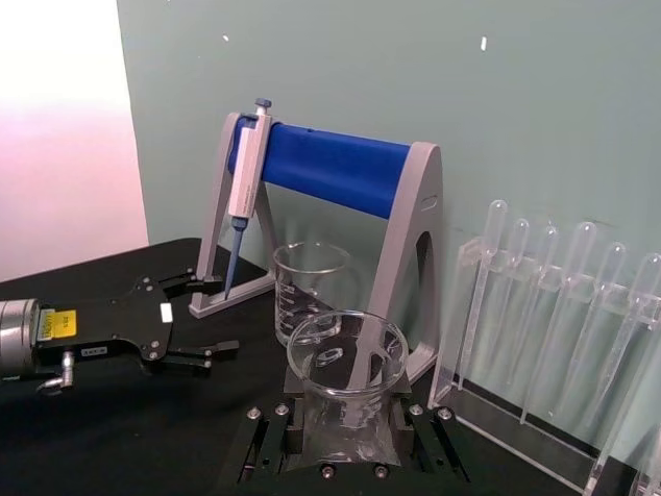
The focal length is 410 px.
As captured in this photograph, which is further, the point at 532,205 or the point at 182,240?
the point at 182,240

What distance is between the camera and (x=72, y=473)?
342 mm

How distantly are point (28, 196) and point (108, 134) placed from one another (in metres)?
0.21

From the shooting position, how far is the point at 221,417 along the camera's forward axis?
1.338 feet

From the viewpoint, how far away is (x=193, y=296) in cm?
56.4

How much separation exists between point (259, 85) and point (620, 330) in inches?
21.25

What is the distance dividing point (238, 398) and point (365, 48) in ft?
1.36

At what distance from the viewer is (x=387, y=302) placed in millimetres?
375

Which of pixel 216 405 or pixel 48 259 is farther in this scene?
pixel 48 259

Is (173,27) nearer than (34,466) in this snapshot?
No

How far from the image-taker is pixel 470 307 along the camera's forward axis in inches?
15.95

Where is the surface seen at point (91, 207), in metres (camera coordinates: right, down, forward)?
(-0.555, -0.093, 0.940)

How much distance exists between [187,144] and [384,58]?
481mm

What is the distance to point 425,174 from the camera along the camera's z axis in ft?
1.15

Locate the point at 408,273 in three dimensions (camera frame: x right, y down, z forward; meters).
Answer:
(0.096, 0.032, 0.511)

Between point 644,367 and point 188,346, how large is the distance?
0.48 metres

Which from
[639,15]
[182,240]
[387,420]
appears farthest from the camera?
[182,240]

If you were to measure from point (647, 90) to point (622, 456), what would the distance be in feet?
1.08

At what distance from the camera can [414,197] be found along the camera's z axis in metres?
0.35

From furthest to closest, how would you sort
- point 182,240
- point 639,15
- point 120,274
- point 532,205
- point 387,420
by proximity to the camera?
point 182,240, point 120,274, point 532,205, point 639,15, point 387,420

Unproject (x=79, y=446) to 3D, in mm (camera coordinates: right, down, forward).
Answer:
(-227, 180, 367)

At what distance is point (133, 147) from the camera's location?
0.95m

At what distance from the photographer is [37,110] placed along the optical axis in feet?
2.65
